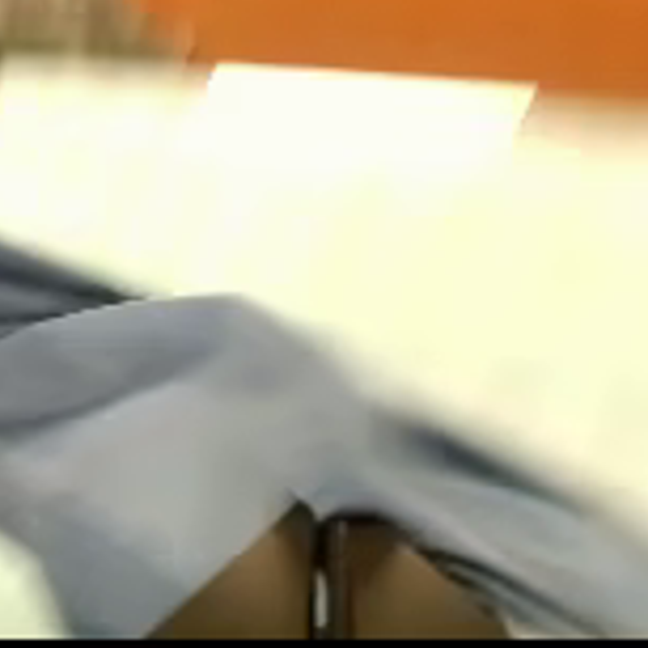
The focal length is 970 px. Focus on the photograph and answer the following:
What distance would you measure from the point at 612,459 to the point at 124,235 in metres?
0.431

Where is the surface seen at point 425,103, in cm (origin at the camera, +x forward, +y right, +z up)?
(70.9, 7.4, 16.0)

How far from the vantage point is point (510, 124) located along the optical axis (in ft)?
2.191

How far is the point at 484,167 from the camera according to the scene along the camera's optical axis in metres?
0.662

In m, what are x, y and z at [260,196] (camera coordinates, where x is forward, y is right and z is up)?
(0.741, -0.048, 0.097)

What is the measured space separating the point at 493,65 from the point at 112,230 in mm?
330

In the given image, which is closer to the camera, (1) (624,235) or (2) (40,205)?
(1) (624,235)

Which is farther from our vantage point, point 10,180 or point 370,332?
point 10,180

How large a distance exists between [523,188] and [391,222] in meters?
0.093

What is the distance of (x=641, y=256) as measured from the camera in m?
0.586

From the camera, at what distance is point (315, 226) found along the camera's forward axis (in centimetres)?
70.4

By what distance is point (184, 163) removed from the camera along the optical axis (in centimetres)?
79.5

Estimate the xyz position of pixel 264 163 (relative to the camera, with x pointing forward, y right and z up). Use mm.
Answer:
(755, -46, 125)

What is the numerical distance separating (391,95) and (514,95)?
9.7 centimetres

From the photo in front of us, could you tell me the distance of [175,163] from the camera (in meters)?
0.799

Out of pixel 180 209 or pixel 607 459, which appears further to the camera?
pixel 180 209

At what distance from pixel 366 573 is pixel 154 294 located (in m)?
0.609

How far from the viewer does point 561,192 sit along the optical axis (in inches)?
24.53

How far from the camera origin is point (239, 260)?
0.722 m

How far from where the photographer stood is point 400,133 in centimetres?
70.7

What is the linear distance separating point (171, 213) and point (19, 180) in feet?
0.626
